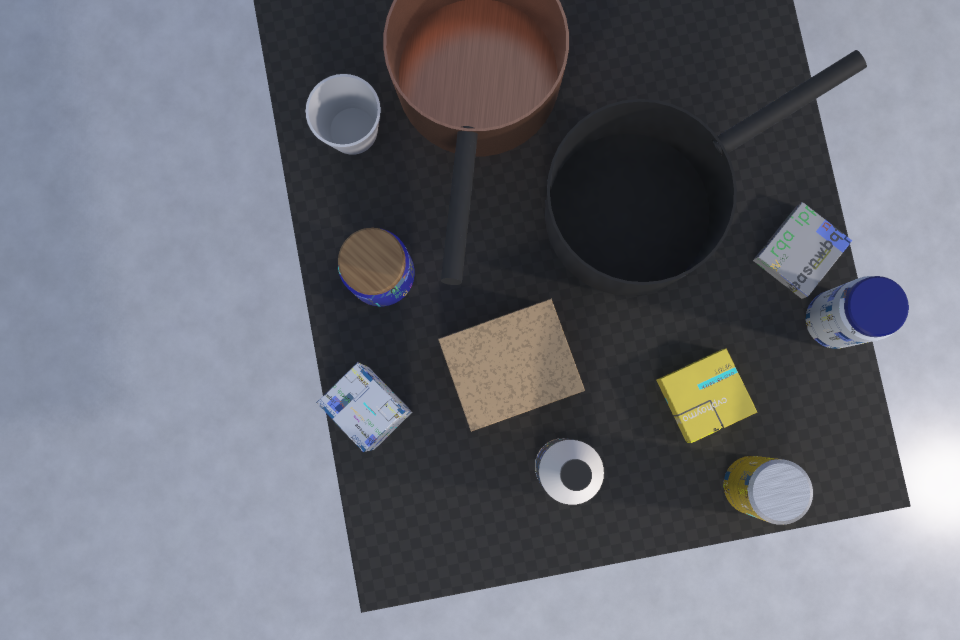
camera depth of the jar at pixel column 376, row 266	3.6 feet
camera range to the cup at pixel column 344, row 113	4.0 feet
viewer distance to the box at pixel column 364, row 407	3.5 feet
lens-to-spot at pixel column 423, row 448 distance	3.8 feet
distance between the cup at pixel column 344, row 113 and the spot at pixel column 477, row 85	0.5 feet
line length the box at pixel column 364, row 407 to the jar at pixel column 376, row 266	0.5 feet
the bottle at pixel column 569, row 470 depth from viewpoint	3.2 feet
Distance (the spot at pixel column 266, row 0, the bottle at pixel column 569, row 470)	2.2 feet
